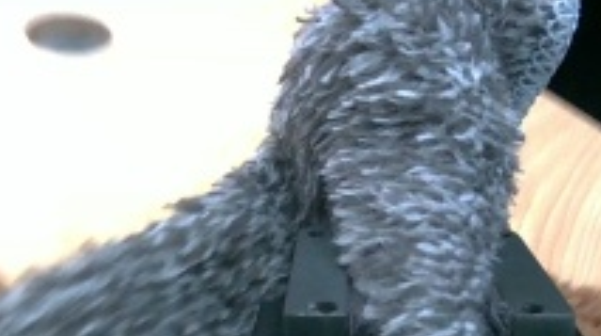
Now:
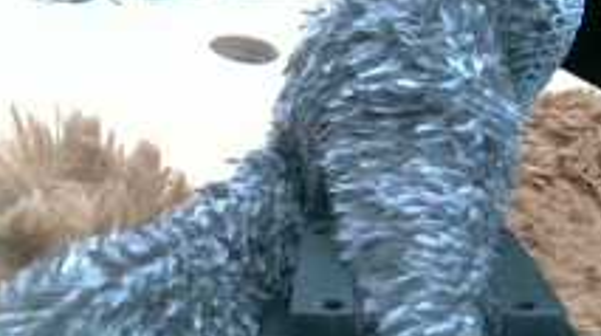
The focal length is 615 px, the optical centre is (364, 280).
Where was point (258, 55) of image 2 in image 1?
[81, 40]
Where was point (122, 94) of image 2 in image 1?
out of view
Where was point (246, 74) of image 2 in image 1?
[67, 68]
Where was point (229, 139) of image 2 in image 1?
[46, 168]
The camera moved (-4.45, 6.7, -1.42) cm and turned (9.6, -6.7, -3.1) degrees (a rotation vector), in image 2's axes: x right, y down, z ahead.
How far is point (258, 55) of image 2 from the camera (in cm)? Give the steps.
Same point in image 1: (81, 40)
Lens distortion: small
Corrected for the turn = (81, 40) rotated by (-9.6, 6.7, 3.1) degrees = (185, 148)
Shift in y = 148 - 55 = 93 px
Pixels from centre = 148 - 280 = -132 px
Depth = (focal length · move down - pixels from centre · move ahead) / shift = (615 · 6.7 - (-132) · (-1.42)) / 93 = (4120.5 - 187.44) / 93 = 3933.06 / 93 = 42.3 cm
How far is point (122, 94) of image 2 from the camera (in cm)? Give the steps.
Same point in image 1: out of view, so can't triangulate
Depth by eye ≈ 34.7 cm
